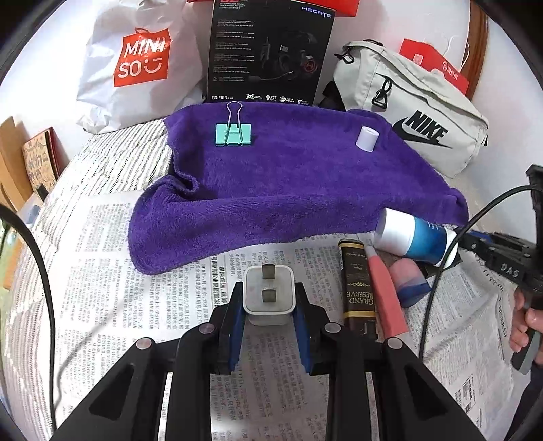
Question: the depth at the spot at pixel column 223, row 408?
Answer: 81 mm.

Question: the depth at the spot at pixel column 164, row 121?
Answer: 216 mm.

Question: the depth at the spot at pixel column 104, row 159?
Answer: 205 mm.

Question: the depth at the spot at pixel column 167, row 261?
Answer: 126 mm.

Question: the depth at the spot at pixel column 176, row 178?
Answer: 143 mm.

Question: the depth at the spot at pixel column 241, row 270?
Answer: 138 mm.

